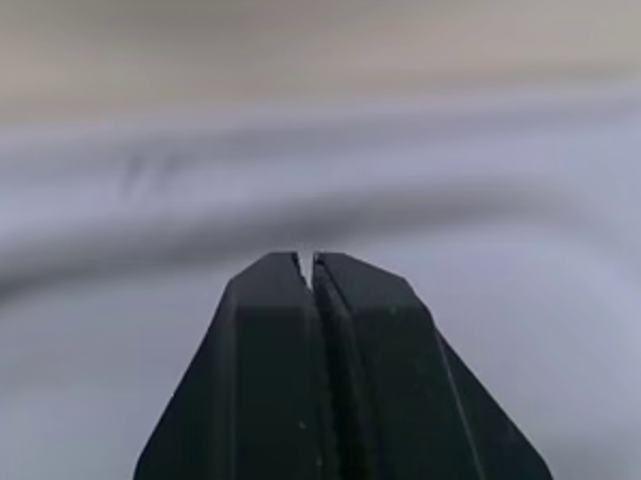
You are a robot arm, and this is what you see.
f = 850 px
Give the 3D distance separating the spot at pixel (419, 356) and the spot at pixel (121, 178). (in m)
0.066 m
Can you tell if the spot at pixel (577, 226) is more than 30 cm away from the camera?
no
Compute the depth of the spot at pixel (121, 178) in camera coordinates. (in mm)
123 mm
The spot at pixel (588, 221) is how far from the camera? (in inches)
5.9 in
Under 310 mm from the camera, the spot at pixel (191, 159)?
yes
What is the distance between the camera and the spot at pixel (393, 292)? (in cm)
8.1 cm
